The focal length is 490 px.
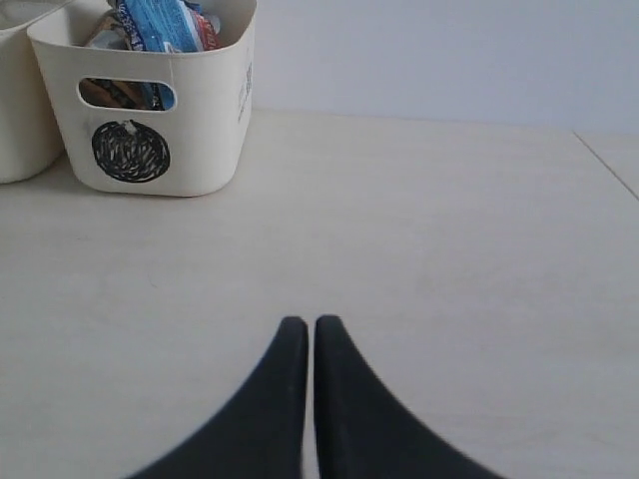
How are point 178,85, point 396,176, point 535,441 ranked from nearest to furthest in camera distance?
point 535,441 → point 178,85 → point 396,176

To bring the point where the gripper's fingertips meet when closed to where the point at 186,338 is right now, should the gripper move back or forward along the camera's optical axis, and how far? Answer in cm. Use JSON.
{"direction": "forward", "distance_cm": 21.8}

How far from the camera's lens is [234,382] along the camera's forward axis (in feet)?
1.02

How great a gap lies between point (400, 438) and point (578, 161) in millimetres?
615

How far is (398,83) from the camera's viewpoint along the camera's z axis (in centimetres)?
63.6

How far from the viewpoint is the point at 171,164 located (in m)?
0.45

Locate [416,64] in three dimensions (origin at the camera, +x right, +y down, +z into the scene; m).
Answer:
(0.124, -0.195, 0.620)

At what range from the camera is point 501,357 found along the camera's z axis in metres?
0.34

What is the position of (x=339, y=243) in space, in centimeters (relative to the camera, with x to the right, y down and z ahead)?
(1.9, 2.2, 43.5)

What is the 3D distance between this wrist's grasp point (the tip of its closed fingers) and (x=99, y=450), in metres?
0.21

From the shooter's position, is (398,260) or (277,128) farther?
(277,128)

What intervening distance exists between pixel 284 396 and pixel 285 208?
39.8 cm

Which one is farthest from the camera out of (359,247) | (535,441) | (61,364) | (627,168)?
(627,168)

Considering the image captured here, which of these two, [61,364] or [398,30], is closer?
[61,364]

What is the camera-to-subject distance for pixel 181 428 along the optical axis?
0.936ft

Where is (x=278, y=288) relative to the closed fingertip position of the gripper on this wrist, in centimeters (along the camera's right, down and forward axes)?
(-3.1, 2.2, 26.3)

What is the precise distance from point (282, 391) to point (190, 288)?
31.0cm

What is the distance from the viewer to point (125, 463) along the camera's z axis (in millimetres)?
267

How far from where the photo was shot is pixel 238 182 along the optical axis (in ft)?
1.67

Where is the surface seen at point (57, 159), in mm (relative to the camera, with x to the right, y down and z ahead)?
(-273, -63, 520)

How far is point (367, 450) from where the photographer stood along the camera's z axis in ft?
0.21

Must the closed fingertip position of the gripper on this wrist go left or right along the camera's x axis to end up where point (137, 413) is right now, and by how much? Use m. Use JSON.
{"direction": "left", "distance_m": 0.105}

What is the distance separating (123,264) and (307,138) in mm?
285

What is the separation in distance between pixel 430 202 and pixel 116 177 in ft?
1.00

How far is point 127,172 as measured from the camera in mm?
452

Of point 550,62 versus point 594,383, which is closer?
point 594,383

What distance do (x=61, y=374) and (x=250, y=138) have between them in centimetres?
35.1
